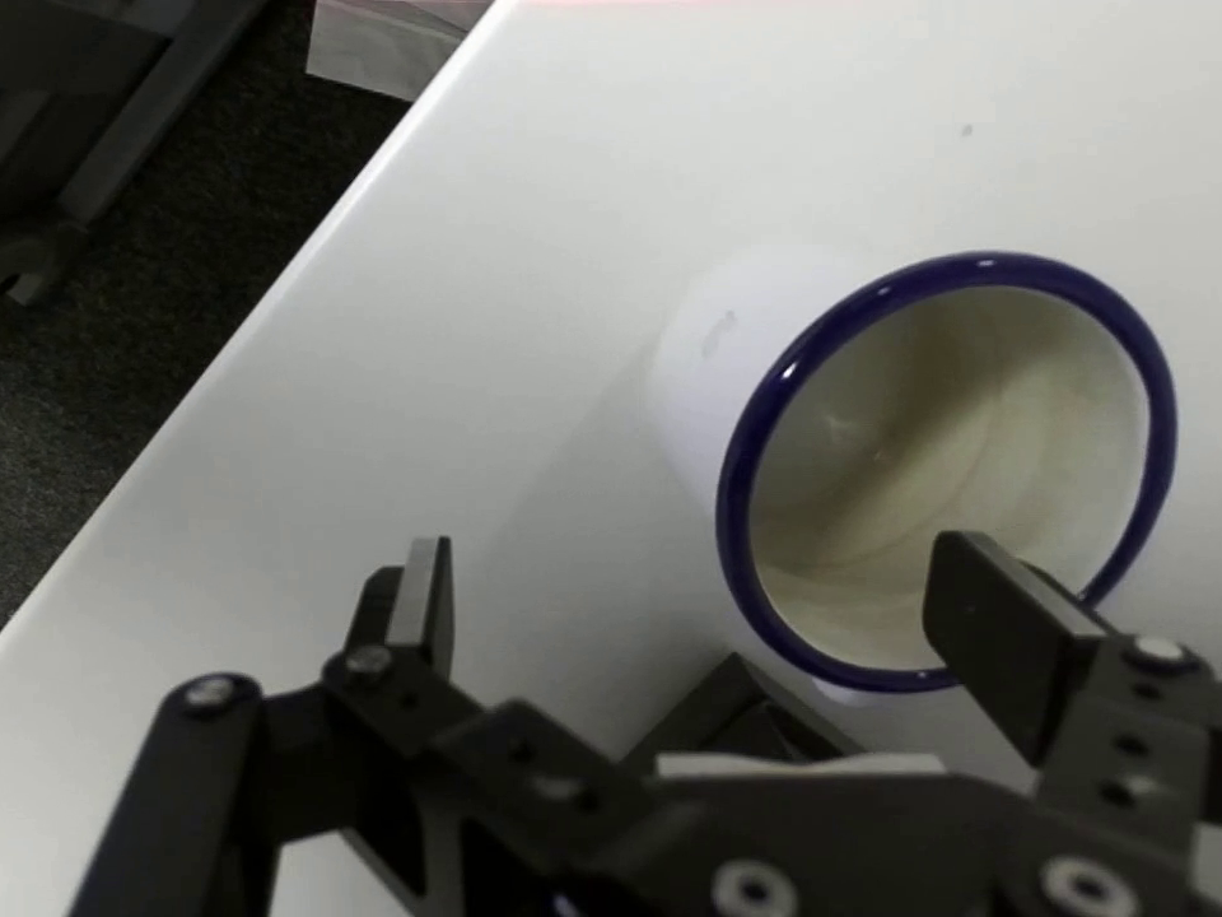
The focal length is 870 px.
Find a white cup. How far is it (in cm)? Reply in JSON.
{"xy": [898, 403], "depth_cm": 24.3}
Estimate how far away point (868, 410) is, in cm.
24.7
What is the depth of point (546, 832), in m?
0.078
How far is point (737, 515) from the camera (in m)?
0.164
